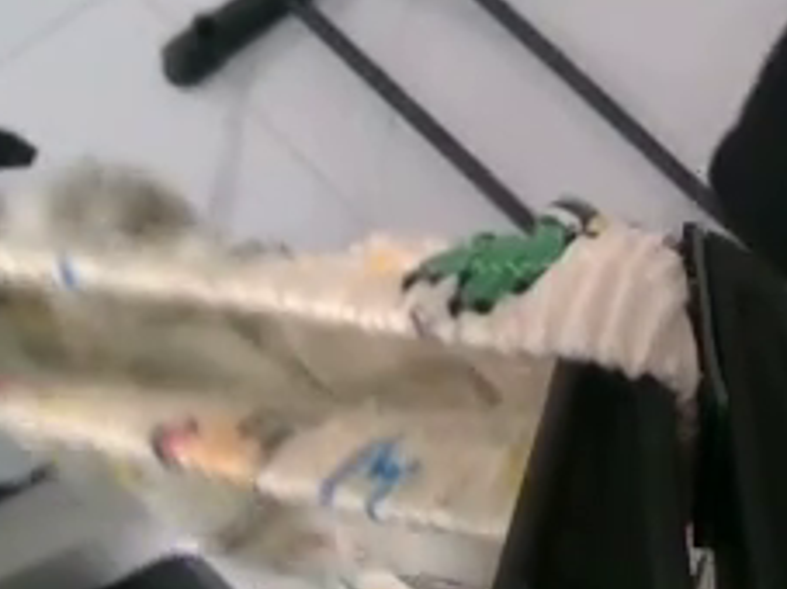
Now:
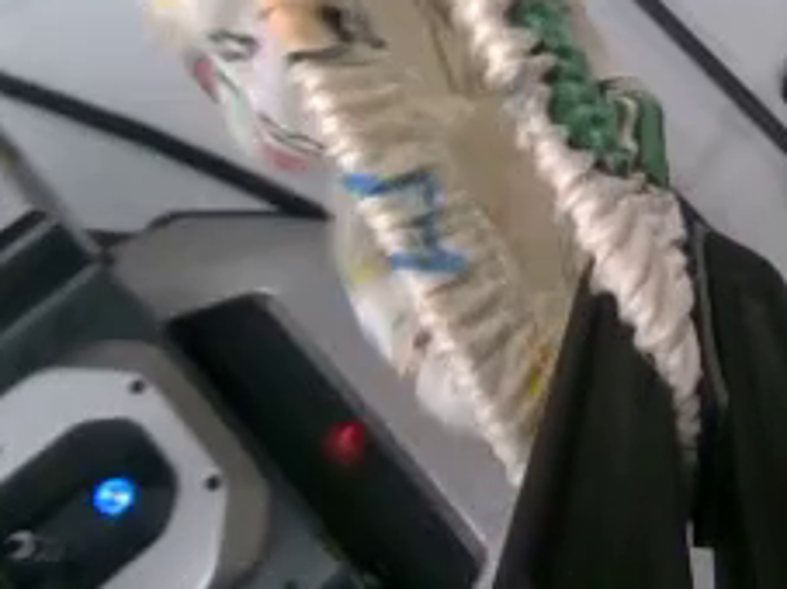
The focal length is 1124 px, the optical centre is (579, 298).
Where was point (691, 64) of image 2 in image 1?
[642, 160]
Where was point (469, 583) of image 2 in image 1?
out of view
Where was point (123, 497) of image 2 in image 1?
out of view
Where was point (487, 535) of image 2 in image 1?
out of view
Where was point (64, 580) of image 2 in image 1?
out of view
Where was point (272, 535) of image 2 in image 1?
out of view
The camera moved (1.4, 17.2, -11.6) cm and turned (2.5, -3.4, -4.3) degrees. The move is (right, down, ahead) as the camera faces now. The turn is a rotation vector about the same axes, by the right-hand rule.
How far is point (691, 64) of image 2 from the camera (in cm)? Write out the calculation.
Match in image 1: (642, 160)
Lens distortion: small
Without the rotation = (642, 160) rotated by (-2.5, 3.4, 4.3) degrees = (717, 217)
Parallax in y = 217 - 64 = 153 px
Pixels from centre = 217 - 298 = -81 px
Depth = (focal length * move down - pixels from centre * move ahead) / parallax = (1124 * 17.2 - (-81) * (-11.6)) / 153 = (19332.8 - 939.6) / 153 = 18393.2 / 153 = 120.2 cm
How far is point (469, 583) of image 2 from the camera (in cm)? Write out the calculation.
Match in image 1: out of view, so can't triangulate
Depth by eye ~ 76.2 cm
